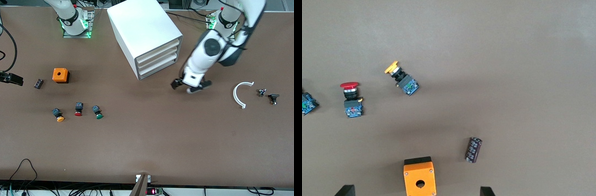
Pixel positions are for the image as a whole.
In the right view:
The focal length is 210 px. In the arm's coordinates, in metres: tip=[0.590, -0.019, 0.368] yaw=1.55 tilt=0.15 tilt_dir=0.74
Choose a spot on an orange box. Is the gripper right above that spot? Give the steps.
Orange box: at (419, 178)
Where the gripper would land: (412, 105)
Gap right in the picture ≈ 0.010 m
Gap up in the picture ≈ -0.167 m
Picture right, in the arm's axes = (cos(yaw), sin(yaw)) = (cos(1.55), sin(1.55)) = (0.021, 1.000)
Picture up, in the arm's axes = (-sin(yaw), cos(yaw)) = (-1.000, 0.021)
Move = gap right × picture right + gap up × picture up = 0.010 × (0.021, 1.000) + (-0.167) × (-1.000, 0.021) = (0.167, 0.006) m
Target = tip + move = (0.590, -0.019) + (0.167, 0.006) = (0.757, -0.013) m
Distance to move = √(0.167² + 0.006²) = 0.167 m
Lined up (within 0.02 m)? 0.167 ≥ 0.02, so no
